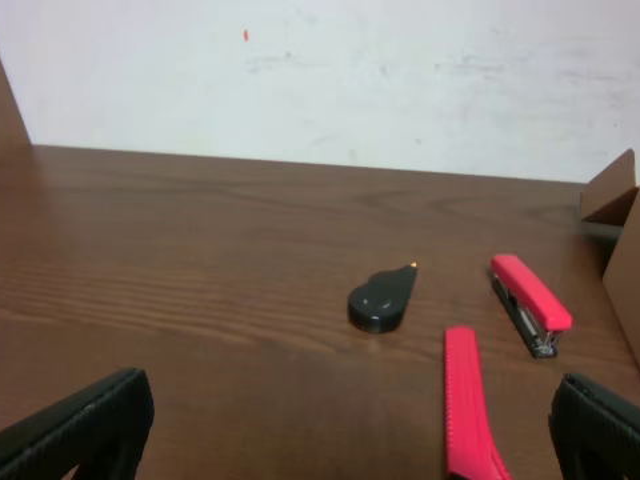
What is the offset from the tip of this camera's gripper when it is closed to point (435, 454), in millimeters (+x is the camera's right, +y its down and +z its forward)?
(63, 93, 157)

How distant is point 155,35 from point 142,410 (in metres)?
0.574

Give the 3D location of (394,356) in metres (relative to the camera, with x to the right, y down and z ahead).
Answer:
(0.055, 0.086, 0.317)

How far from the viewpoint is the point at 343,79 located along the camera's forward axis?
1.798 ft

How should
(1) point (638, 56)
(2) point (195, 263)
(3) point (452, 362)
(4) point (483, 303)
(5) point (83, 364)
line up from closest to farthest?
(3) point (452, 362), (5) point (83, 364), (4) point (483, 303), (2) point (195, 263), (1) point (638, 56)

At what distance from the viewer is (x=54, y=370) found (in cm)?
31.2

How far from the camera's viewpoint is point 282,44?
53.8 cm

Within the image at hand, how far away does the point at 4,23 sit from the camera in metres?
0.586

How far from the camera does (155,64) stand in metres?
0.580

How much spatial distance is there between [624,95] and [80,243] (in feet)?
2.096

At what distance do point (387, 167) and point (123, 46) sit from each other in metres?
0.380

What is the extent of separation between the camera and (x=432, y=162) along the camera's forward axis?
0.589 meters

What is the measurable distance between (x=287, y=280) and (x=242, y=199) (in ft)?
0.565

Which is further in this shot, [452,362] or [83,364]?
[83,364]

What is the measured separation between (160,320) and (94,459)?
0.282m

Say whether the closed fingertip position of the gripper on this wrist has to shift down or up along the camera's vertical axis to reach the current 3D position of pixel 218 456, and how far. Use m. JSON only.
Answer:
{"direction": "down", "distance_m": 0.093}

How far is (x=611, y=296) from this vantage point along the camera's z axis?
0.364 metres

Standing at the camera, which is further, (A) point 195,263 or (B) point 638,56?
(B) point 638,56

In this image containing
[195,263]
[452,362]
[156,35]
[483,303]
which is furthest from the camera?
[156,35]

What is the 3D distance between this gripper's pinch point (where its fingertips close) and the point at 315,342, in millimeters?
241

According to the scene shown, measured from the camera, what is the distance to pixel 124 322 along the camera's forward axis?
1.155 feet

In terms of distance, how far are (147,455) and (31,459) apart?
0.221 m

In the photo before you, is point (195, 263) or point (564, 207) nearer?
point (195, 263)

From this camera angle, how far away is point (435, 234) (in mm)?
463

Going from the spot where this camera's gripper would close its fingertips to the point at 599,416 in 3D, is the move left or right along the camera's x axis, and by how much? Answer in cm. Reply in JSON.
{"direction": "right", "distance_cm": 4.5}

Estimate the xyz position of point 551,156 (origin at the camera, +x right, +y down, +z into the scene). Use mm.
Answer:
(309, -111, 556)

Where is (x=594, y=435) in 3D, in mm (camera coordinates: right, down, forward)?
(51, 36, 76)
